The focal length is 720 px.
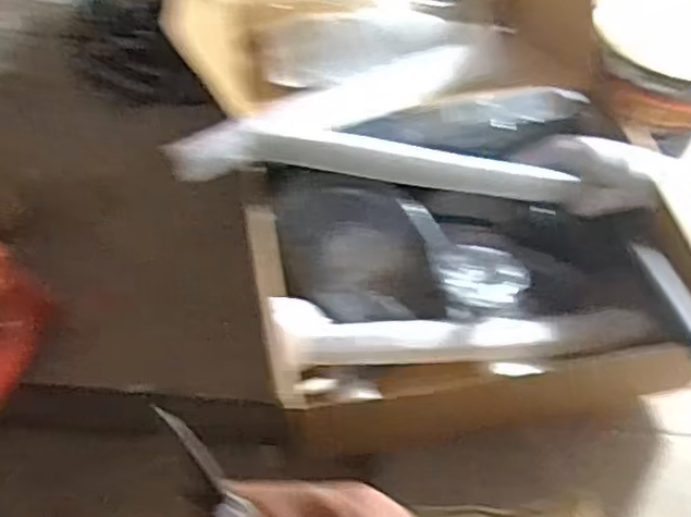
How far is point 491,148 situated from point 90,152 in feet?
1.419

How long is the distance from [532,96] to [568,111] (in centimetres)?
3.8

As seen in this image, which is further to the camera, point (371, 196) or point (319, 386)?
point (371, 196)

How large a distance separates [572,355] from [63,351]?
1.489ft

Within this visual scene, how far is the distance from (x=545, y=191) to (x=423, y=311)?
0.160 meters

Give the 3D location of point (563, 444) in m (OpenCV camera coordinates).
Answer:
(0.187, 0.160, 0.599)

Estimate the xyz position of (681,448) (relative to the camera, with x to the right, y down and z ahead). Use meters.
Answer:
(0.305, 0.172, 0.624)

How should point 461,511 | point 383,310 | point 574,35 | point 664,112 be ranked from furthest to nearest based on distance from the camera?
point 574,35
point 664,112
point 383,310
point 461,511

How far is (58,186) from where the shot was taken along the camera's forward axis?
0.771 m

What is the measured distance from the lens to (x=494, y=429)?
60.9 centimetres

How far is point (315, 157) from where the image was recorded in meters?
0.656

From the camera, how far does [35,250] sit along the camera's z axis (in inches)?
27.53

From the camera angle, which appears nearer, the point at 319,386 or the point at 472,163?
the point at 319,386

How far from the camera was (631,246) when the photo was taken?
61.9cm

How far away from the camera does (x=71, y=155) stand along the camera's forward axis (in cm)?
80.8

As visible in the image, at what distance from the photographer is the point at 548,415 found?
0.605 meters

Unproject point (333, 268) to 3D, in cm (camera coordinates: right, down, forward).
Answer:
(-1.0, 0.9, 65.3)

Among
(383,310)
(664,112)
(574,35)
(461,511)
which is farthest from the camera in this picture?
(574,35)

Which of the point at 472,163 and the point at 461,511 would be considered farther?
the point at 472,163

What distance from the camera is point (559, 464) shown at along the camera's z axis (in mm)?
596

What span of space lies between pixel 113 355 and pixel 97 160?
9.56 inches

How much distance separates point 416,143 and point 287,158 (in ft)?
0.408

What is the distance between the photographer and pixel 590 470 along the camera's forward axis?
588 mm
